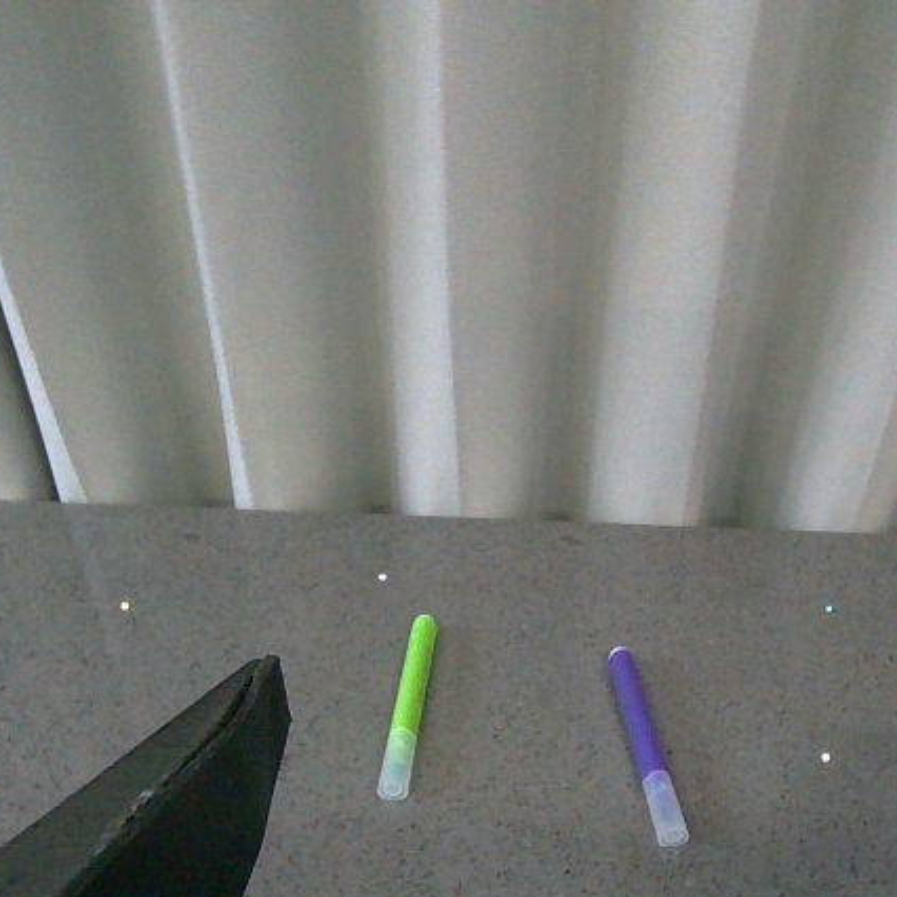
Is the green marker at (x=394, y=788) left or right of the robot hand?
Left, that's it.
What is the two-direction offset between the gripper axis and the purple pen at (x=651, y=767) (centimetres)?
The alignment correction needed for the purple pen at (x=651, y=767) in the gripper's frame is 5.1 centimetres to the right and 26.9 centimetres down.
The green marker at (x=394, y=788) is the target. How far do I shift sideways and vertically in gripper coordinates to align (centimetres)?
The gripper should go 8.3 centimetres to the left and 26.7 centimetres down.
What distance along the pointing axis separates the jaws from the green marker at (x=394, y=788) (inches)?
The green marker at (x=394, y=788) is 8.9 inches ahead.
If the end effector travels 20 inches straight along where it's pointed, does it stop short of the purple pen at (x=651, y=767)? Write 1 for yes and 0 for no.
0
